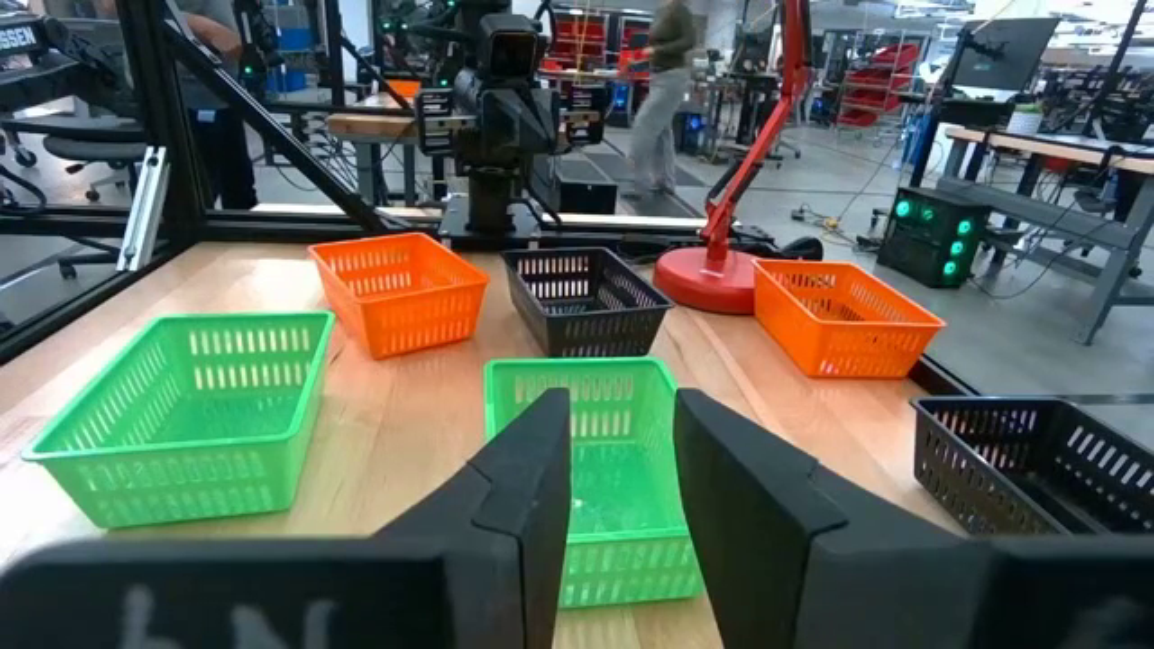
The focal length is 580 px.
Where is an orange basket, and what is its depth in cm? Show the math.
Position in the image: (851, 330)
Opposite edges: (756, 316), (943, 323)
Span in the image = √((943 − 756)² + (323 − 316)²) = 187 px
Actual span ≈ 15.9 cm
Depth = focal length × actual span ÷ span in the image = 580 × 15.9 ÷ 187 = 49.3 cm
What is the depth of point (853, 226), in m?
3.368
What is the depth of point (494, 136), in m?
0.538
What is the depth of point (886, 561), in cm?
4.7
